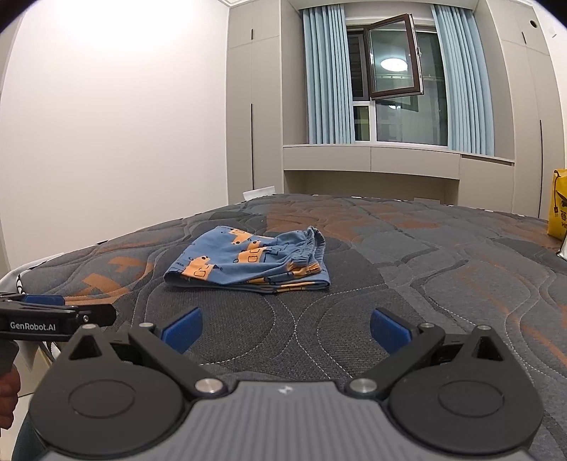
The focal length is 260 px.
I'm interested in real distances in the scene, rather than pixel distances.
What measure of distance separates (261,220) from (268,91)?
1598 millimetres

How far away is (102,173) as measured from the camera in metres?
1.226

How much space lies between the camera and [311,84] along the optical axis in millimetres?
2132

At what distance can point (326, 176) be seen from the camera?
2.262m

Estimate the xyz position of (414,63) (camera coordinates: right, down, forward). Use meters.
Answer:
(1.074, -1.528, 1.624)

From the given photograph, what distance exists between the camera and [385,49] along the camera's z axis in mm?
1961

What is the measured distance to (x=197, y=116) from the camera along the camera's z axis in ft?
5.927

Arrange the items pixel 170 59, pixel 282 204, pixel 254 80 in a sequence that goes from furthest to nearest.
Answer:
pixel 254 80 > pixel 170 59 > pixel 282 204

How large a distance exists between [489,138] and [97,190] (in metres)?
2.948

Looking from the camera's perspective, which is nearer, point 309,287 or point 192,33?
point 309,287

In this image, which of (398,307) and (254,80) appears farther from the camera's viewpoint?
(254,80)

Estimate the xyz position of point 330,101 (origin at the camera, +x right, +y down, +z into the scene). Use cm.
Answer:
(40.3, -131.2, 211.7)

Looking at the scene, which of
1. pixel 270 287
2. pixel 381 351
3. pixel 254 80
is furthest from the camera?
pixel 254 80

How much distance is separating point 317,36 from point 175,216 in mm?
2133

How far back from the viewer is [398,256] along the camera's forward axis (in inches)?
19.03

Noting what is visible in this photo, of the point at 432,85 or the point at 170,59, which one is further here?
the point at 432,85

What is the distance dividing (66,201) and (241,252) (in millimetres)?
1318

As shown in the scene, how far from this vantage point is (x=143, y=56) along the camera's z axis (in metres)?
1.236

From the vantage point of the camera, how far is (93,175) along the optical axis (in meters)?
1.172

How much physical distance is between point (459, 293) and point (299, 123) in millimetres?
2235

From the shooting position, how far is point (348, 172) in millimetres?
2181

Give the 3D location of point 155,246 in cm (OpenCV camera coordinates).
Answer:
(-31.1, 0.1, 57.2)

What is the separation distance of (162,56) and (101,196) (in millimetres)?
1090
